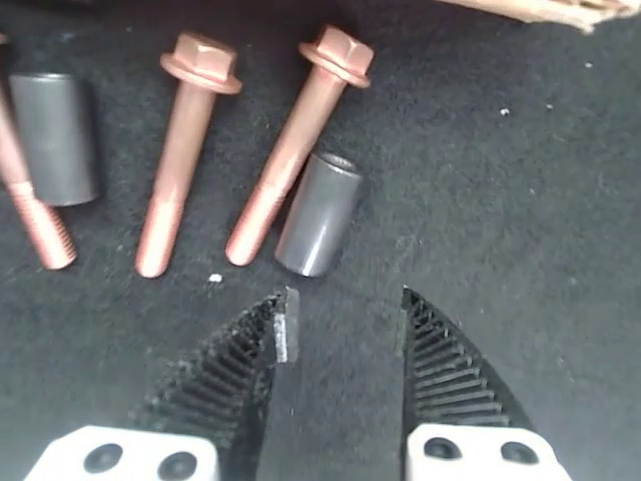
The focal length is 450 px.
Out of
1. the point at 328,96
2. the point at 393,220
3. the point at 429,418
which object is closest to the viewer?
the point at 429,418

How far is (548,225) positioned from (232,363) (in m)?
0.114

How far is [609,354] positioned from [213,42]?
0.576ft

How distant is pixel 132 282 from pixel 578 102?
0.526 feet

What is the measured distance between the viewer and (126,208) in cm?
15.8

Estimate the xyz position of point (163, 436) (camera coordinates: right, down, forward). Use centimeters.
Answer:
(-2.6, 3.5, 7.8)

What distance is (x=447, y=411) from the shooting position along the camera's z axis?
3.45 inches

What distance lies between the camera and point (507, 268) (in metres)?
0.159

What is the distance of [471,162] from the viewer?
0.482 ft

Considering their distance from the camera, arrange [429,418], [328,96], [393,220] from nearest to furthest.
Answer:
1. [429,418]
2. [328,96]
3. [393,220]

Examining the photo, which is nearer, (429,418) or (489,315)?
(429,418)

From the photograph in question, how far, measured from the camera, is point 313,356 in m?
0.175

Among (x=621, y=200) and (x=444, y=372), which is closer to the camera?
(x=444, y=372)

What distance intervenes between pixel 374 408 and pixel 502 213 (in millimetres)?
91

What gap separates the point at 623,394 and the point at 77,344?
0.213 m

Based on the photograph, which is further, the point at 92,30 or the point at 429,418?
the point at 92,30

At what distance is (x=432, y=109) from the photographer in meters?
0.142

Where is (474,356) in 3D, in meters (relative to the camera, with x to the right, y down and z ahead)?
(0.035, 0.027, 0.101)

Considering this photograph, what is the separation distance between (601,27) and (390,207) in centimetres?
8.0

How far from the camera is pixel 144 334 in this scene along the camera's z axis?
0.175m

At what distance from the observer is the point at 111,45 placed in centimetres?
14.0

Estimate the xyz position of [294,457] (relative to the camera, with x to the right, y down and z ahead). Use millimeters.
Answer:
(-9, 94, 193)

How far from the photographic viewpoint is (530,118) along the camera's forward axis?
141mm
